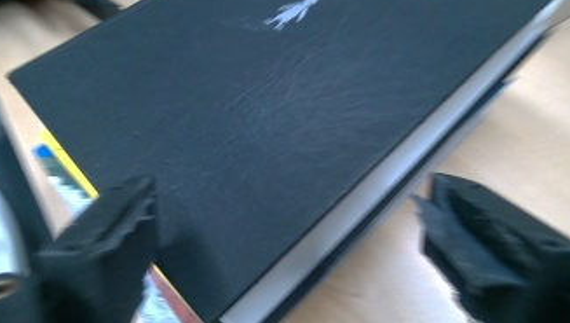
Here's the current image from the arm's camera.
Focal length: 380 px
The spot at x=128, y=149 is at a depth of 0.136m.
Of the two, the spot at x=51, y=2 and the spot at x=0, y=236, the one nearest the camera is the spot at x=0, y=236.
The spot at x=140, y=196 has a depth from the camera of 0.082m.
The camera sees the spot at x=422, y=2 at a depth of 0.182m.
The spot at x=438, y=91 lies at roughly 0.151m from the camera.
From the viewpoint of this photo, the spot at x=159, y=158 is 0.133m away.
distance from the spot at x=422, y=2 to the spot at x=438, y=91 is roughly 0.056m
